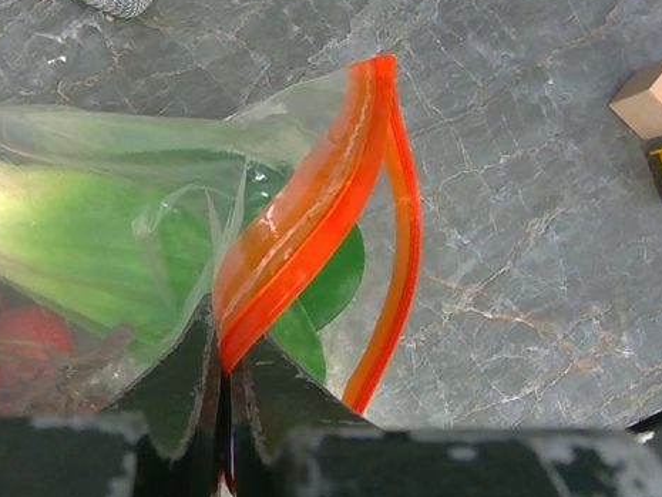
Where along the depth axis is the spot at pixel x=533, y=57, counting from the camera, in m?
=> around 0.364 m
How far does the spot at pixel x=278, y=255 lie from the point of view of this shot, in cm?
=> around 11.2 cm
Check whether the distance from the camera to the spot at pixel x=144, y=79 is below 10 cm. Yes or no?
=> no
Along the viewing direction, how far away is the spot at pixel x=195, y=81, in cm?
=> around 30.6 cm
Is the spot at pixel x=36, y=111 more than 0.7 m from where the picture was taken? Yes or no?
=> no
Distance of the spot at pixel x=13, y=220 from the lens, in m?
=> around 0.254 m
